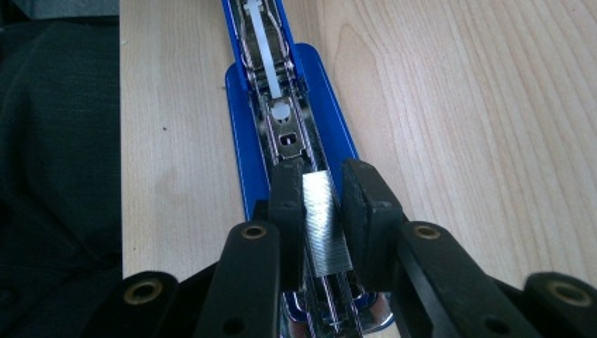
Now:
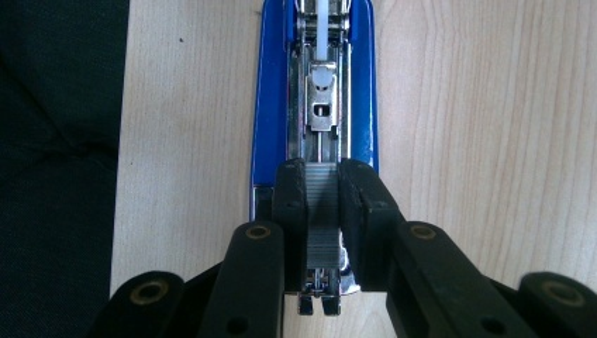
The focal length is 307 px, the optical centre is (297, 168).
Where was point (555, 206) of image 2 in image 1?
[577, 181]
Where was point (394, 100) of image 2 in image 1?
[365, 125]
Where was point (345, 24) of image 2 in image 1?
[289, 64]
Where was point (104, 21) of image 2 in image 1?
[109, 138]
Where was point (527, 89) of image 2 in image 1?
[490, 79]
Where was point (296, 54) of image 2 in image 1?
[256, 102]
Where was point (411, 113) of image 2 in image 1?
[386, 132]
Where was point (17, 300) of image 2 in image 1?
out of view
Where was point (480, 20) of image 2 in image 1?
[420, 37]
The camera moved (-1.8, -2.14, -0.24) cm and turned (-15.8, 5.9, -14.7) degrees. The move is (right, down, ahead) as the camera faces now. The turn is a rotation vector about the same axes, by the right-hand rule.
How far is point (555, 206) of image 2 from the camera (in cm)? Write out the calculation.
In image 1: (577, 181)
Lens distortion: small
Corrected for the turn = (577, 181) rotated by (15.8, -5.9, 14.7) degrees = (522, 160)
Shift in y = 160 - 206 = -46 px
Pixels from centre = 160 - 168 = -8 px
Depth = (focal length * move down - pixels from centre * move ahead) / shift = (307 * (-2.14) - (-8) * (-0.24)) / (-46) = (-656.98 - 1.92) / (-46) = -658.9 / (-46) = 14.3 cm
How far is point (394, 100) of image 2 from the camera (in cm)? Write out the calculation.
In image 1: (365, 125)
Lens distortion: small
Corrected for the turn = (365, 125) rotated by (15.8, -5.9, 14.7) degrees = (357, 52)
Shift in y = 52 - 100 = -48 px
Pixels from centre = 52 - 168 = -116 px
Depth = (focal length * move down - pixels from centre * move ahead) / shift = (307 * (-2.14) - (-116) * (-0.24)) / (-48) = (-656.98 - 27.84) / (-48) = -684.82 / (-48) = 14.3 cm
